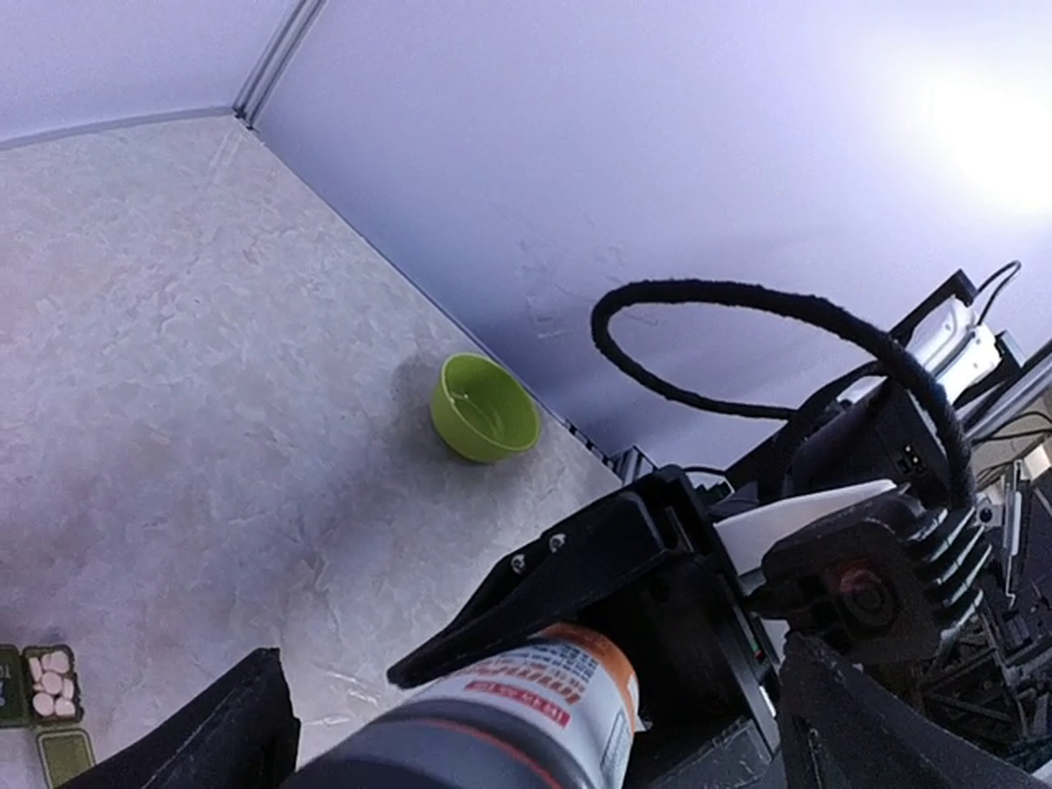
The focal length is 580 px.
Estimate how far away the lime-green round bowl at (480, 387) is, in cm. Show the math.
Real size ≈ 10.6 cm
Opposite edges: (441, 372), (520, 451)
Size in the image = √((520 - 441)² + (451 - 372)²) = 112 px
Distance from the camera = focal length · real size / size in the image = 580 · 10.6 / 112 = 54.9 cm
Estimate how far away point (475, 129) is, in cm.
65.7
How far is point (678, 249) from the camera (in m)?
0.66
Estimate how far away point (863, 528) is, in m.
0.10
